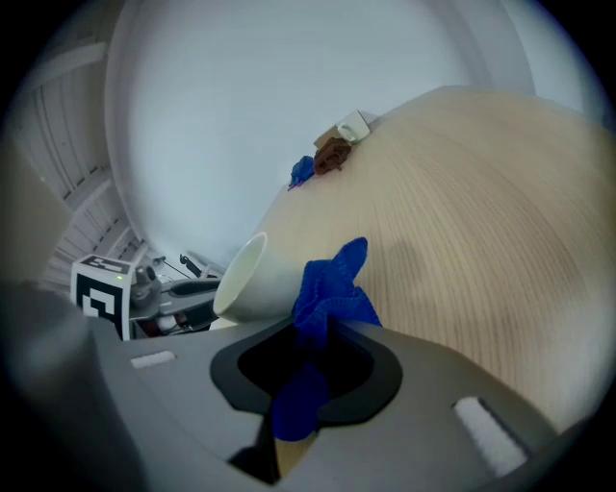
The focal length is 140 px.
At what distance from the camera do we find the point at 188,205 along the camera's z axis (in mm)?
1142

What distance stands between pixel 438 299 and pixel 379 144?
361mm

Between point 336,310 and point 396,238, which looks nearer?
point 336,310

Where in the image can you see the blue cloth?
(332, 287)

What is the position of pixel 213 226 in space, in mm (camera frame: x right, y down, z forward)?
(-955, -176, 1302)

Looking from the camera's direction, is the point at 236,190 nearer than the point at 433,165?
No

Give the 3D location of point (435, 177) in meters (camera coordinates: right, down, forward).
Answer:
(0.157, -0.083, 0.137)

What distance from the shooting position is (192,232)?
4.673 ft

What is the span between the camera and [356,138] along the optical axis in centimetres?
38.6

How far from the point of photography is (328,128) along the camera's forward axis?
0.528m

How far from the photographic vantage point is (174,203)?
3.732 feet

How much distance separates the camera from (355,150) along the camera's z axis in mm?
374

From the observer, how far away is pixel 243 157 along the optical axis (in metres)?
0.725

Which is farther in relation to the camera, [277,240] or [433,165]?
[277,240]

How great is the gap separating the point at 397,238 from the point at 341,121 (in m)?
0.455

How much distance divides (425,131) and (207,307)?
0.454 m

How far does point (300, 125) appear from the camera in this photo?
0.549 metres

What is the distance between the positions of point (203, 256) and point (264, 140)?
1.923 m
